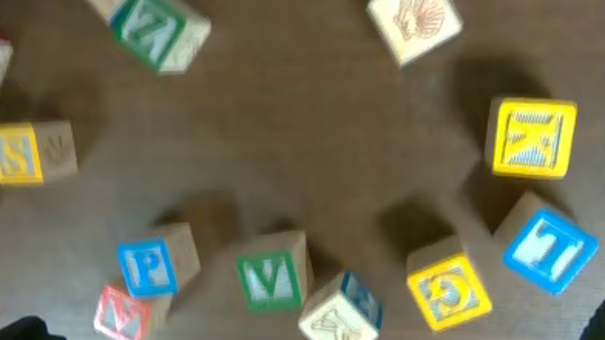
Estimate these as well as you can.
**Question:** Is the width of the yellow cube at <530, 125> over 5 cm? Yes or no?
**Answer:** No.

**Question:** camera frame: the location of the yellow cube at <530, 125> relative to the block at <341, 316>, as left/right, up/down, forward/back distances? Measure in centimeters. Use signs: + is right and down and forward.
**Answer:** (7.7, -9.2, -3.8)

